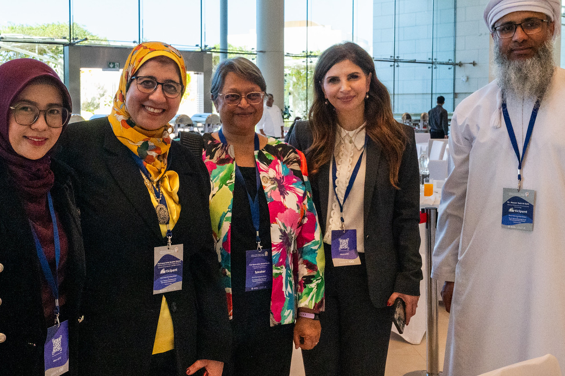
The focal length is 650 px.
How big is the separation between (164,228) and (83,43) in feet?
33.8

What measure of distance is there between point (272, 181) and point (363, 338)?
61 cm

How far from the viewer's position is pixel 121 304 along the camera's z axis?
1632 millimetres

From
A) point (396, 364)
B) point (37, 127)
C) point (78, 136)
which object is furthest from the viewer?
point (396, 364)

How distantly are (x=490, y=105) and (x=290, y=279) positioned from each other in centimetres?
101

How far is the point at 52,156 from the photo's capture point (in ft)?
5.14

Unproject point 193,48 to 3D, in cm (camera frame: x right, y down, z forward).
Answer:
(-175, -274, 1272)

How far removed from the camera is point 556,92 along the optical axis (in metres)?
2.30

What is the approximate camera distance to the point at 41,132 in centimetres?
144

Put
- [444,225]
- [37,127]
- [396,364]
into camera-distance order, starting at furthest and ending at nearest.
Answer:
[396,364] → [444,225] → [37,127]

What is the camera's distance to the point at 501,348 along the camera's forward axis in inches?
91.8

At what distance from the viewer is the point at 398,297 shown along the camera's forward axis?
217 cm

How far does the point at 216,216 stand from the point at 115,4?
1056 centimetres

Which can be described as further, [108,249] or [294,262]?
[294,262]

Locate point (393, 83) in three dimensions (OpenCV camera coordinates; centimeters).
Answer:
(296, -280, 1753)

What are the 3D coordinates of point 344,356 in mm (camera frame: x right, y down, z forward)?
(204, 564, 2182)

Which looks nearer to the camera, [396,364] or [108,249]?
[108,249]

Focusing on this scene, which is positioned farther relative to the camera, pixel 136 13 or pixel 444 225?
pixel 136 13

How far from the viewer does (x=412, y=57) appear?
686 inches

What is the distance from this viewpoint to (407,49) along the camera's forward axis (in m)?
17.3

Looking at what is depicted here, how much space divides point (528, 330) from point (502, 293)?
15 centimetres

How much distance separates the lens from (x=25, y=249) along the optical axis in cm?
139

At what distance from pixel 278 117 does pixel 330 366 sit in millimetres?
9423
